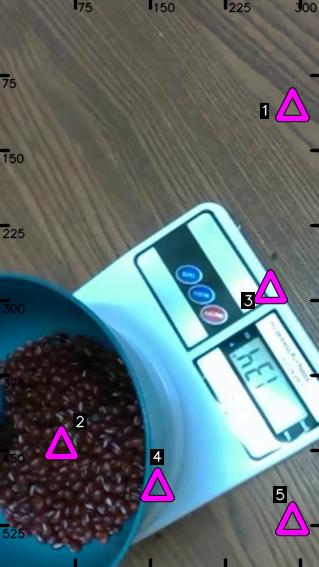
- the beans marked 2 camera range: 271 mm.
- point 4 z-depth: 240 mm.
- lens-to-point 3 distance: 293 mm.
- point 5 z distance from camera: 276 mm.
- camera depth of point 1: 320 mm.
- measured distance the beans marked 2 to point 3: 146 mm.
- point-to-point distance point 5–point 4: 94 mm.
